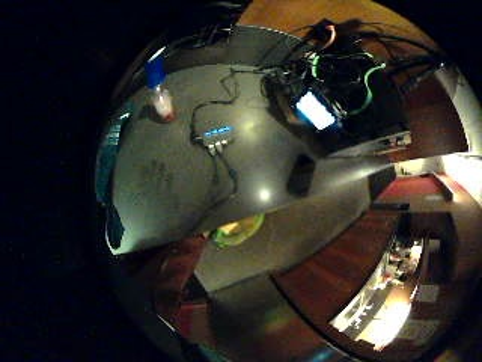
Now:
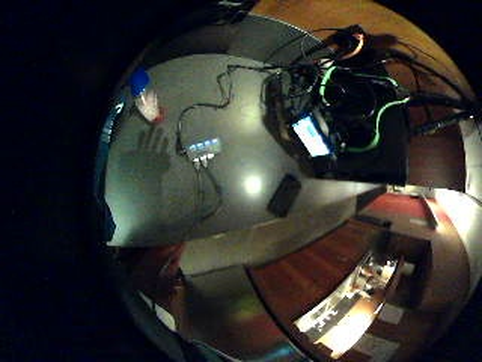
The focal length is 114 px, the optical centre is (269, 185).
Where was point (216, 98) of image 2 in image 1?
[223, 96]
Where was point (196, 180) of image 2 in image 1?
[210, 165]
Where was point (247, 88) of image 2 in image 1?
[249, 87]
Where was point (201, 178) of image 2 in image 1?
[215, 163]
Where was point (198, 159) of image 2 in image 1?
[212, 145]
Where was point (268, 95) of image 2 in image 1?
[269, 89]
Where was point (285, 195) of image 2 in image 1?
[302, 174]
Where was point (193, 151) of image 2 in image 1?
[208, 137]
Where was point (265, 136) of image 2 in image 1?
[273, 123]
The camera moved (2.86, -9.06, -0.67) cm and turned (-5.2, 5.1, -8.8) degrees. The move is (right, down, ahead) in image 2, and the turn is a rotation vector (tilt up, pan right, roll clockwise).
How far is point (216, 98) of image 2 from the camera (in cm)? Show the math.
In image 1: (223, 96)
Lens distortion: too large to triangulate
Depth by eye ≈ 27.5 cm
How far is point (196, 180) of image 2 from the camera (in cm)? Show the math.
In image 1: (210, 165)
Lens distortion: too large to triangulate
Depth by eye ≈ 28.4 cm
